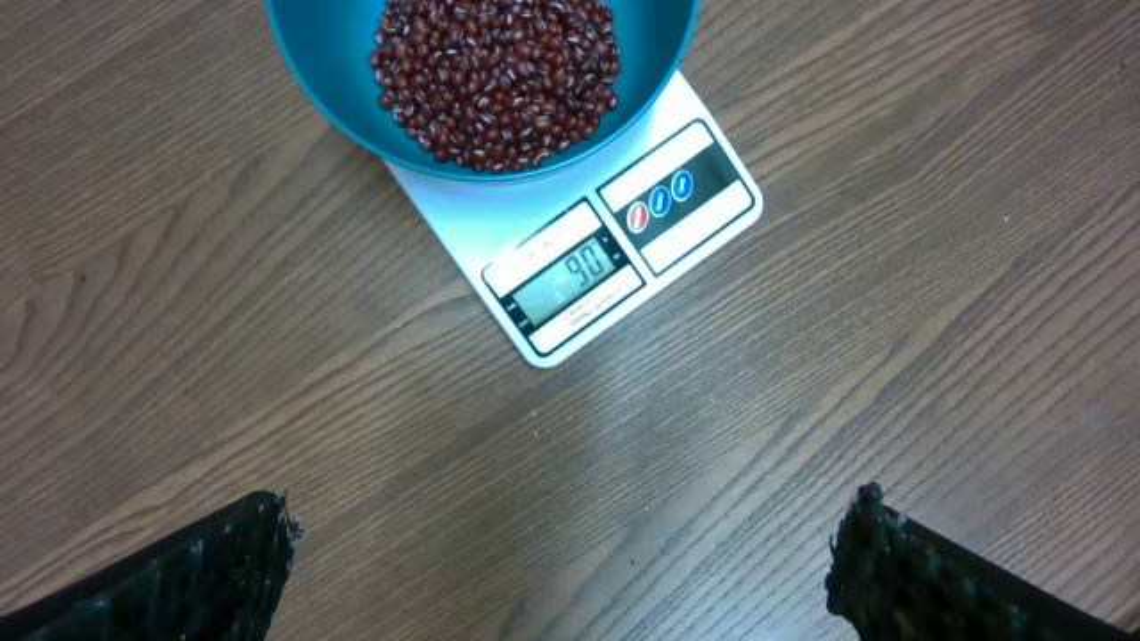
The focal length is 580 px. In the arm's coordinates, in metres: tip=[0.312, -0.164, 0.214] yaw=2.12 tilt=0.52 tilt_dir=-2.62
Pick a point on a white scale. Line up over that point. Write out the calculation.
White scale: at (572, 241)
Where the gripper would land: (562, 409)
Offset right in the image ≈ 0.004 m
Offset up in the image ≈ 0.088 m
Image right, in the arm's axes = (cos(yaw), sin(yaw)) = (cos(2.12), sin(2.12)) = (-0.522, 0.853)
Image up, in the arm's axes = (-sin(yaw), cos(yaw)) = (-0.853, -0.522)
Move = offset right * image right + offset up * image up = 0.004 * (-0.522, 0.853) + 0.088 * (-0.853, -0.522) = (-0.077, -0.043) m
Goal = tip + move = (0.312, -0.164) + (-0.077, -0.043) = (0.235, -0.207) m
Distance to move = sqrt((-0.077)^2 + (-0.043)^2) = 0.088 m
Lined up before moving (within 0.02 m)? 0.088 >= 0.02, so no
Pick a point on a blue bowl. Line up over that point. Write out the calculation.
Blue bowl: at (323, 27)
Where the gripper would land: (562, 409)
Offset right in the image ≈ -0.107 m
Offset up in the image ≈ 0.168 m
Image right, in the arm's axes = (cos(yaw), sin(yaw)) = (cos(2.12), sin(2.12)) = (-0.522, 0.853)
Image up, in the arm's axes = (-sin(yaw), cos(yaw)) = (-0.853, -0.522)
Move = offset right * image right + offset up * image up = -0.107 * (-0.522, 0.853) + 0.168 * (-0.853, -0.522) = (-0.087, -0.179) m
Goal = tip + move = (0.312, -0.164) + (-0.087, -0.179) = (0.225, -0.343) m
Distance to move = sqrt((-0.087)^2 + (-0.179)^2) = 0.199 m
Lined up before moving (within 0.02 m)? 0.199 >= 0.02, so no
